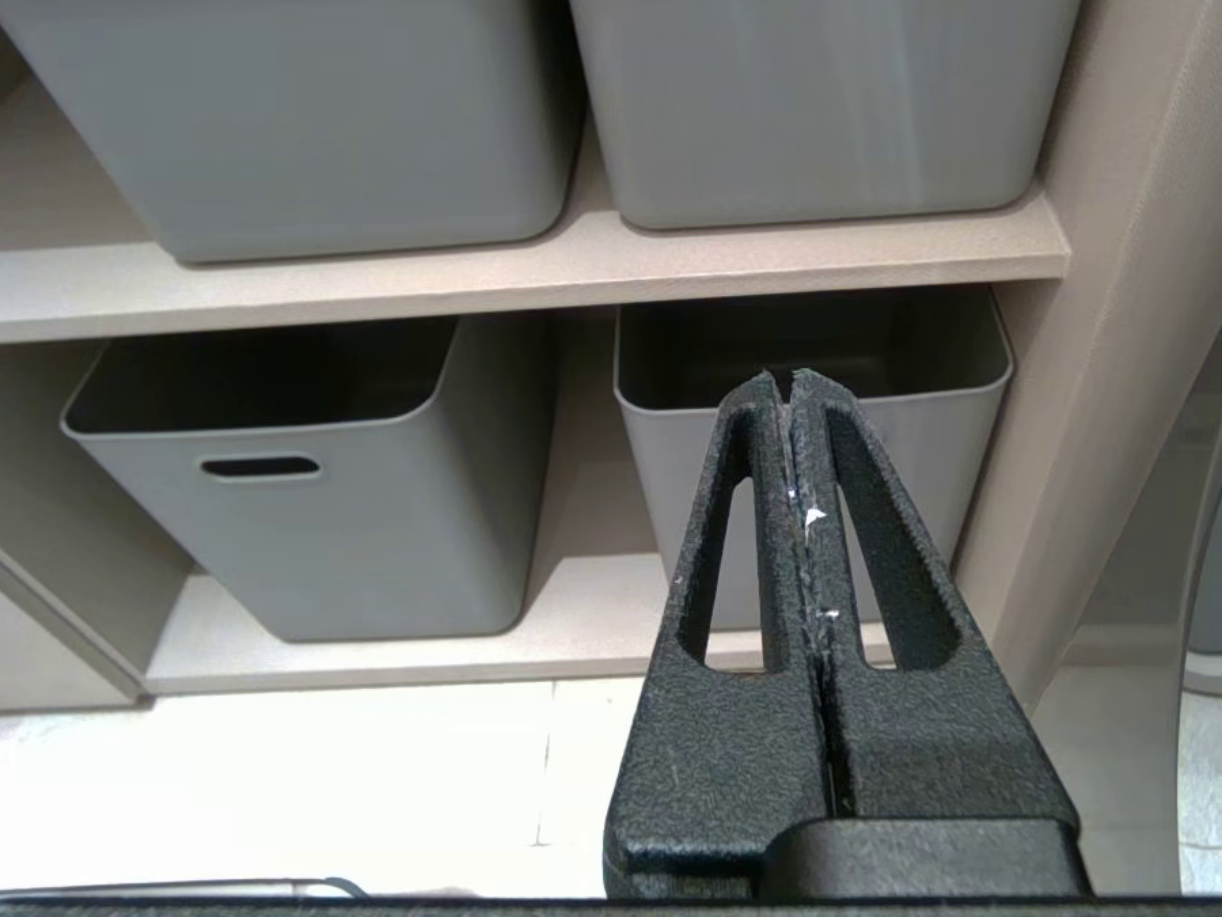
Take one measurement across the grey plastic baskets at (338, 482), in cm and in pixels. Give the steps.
True size ≈ 33.3 cm
Opposite edges: (126, 493), (545, 473)
Size in the image = √((545 − 126)² + (493 − 473)²) = 419 px
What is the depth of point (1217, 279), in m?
0.390
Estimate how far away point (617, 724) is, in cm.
76.9
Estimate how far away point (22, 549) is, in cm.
64.4
